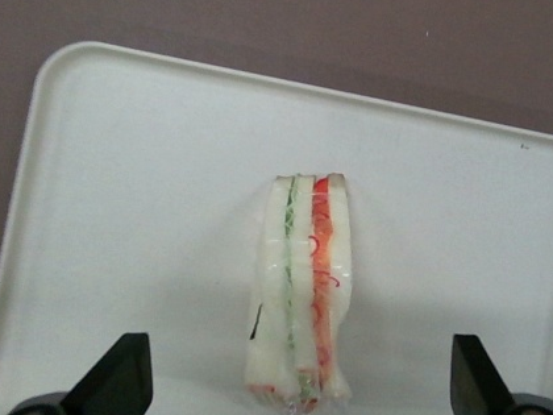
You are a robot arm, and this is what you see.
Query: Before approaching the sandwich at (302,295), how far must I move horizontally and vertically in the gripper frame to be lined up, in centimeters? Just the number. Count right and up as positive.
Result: [-0.9, -2.5]
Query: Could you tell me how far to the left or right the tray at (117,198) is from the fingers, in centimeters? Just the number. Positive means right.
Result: -13.1
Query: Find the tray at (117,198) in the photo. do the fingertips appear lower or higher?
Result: lower
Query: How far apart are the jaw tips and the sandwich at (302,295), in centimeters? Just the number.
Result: 10.2
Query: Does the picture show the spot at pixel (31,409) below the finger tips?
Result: yes
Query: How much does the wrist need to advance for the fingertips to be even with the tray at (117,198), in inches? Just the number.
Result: 6.6
